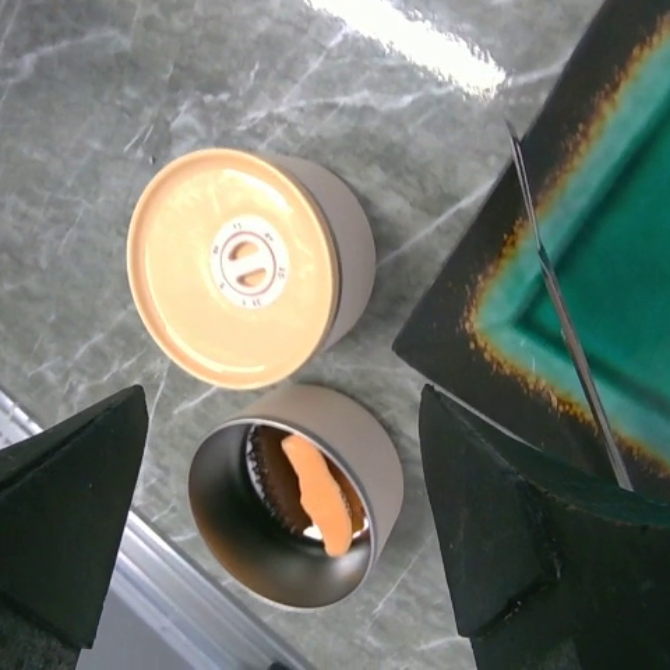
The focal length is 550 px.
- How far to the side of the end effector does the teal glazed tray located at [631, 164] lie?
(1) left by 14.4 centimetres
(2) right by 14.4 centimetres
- 2
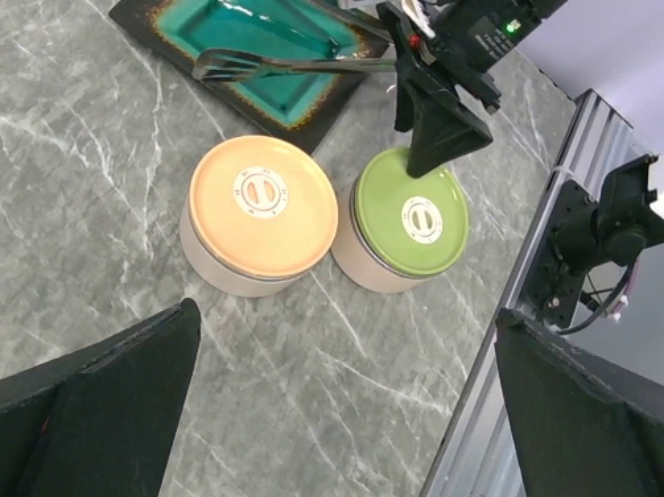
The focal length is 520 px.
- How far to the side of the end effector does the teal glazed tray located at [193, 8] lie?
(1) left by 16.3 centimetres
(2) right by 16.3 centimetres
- 1
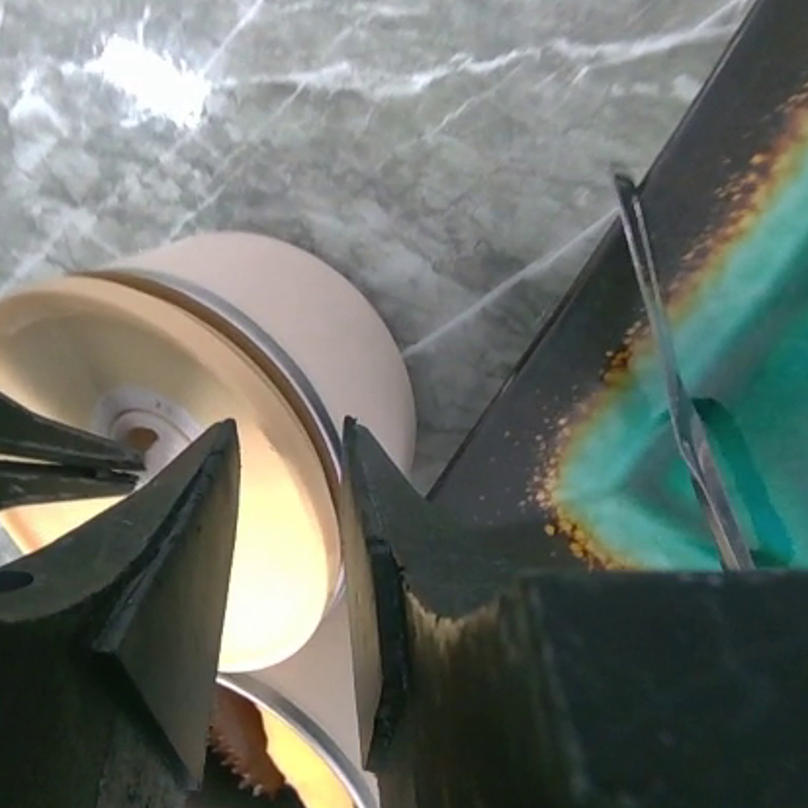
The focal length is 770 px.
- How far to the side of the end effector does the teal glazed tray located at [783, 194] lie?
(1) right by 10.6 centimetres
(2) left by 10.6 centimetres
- 1
